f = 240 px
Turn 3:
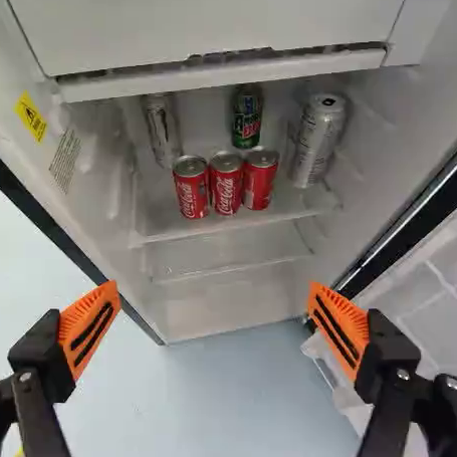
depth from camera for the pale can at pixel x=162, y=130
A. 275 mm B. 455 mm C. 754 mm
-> B
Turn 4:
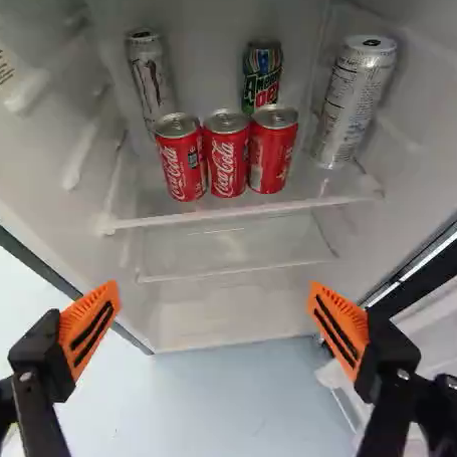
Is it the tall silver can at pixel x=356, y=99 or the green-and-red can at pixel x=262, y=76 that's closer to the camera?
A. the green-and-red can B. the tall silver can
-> B
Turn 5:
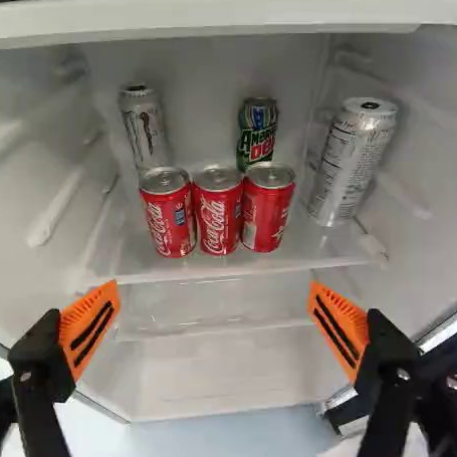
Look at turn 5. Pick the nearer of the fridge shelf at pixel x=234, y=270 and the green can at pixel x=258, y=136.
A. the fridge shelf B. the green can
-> A
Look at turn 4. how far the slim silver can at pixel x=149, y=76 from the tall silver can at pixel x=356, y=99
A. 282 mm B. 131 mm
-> A
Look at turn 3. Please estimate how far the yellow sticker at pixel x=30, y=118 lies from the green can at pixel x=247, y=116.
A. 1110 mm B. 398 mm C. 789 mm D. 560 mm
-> B
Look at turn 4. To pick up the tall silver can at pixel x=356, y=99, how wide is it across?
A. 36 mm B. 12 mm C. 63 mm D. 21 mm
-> C
